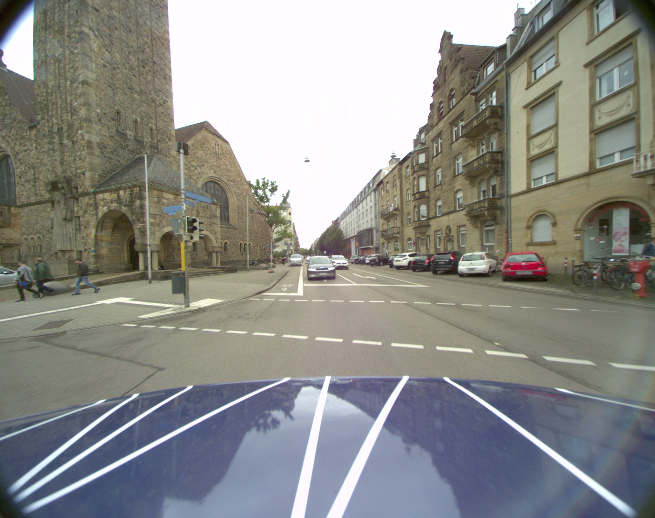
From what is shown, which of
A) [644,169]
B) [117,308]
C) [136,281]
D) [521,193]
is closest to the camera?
[117,308]

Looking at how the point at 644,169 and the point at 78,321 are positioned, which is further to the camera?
the point at 644,169

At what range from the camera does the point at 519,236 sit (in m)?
16.9

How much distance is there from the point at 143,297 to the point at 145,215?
581 cm

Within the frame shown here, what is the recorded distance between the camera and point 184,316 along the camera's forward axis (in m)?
7.66

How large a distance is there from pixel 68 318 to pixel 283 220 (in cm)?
5935

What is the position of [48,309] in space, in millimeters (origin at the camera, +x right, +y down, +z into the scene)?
(-10397, 1795, 8533)

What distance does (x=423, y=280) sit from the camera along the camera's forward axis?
50.0ft

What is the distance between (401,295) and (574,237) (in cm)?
1234

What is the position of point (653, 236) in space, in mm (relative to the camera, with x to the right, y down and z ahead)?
(14707, -1113, 10432)

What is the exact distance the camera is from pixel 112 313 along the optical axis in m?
8.02

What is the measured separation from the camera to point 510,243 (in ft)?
57.8

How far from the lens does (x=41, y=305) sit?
9472 mm

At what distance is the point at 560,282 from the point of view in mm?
10596

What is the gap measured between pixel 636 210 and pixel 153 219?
27.8m

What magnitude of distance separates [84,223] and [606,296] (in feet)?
99.7

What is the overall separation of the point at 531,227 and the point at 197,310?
20798 mm

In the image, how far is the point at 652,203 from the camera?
1039 cm

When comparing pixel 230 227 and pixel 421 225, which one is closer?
pixel 421 225

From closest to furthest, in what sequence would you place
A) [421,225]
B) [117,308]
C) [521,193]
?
[117,308] → [521,193] → [421,225]

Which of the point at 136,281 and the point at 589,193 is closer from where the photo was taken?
the point at 589,193

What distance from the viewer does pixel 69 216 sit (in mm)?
17886

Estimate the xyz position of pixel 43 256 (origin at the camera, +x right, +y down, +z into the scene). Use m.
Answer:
(-24.94, -0.46, 20.08)
